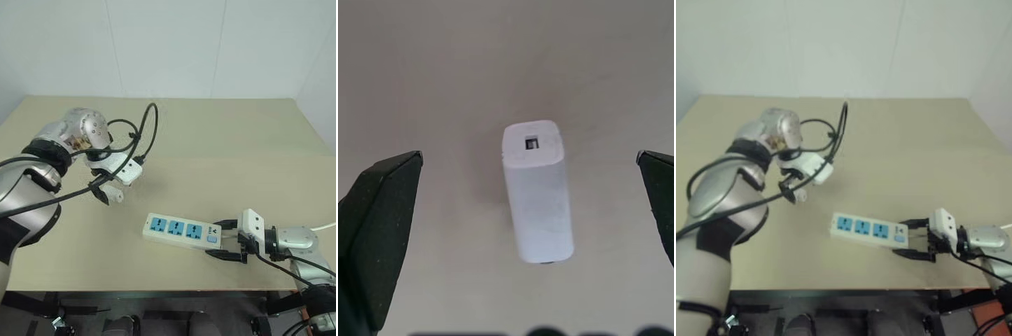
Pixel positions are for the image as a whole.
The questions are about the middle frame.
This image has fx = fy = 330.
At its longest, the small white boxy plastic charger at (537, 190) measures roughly 5 centimetres.
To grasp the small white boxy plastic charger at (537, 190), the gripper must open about 2 centimetres.
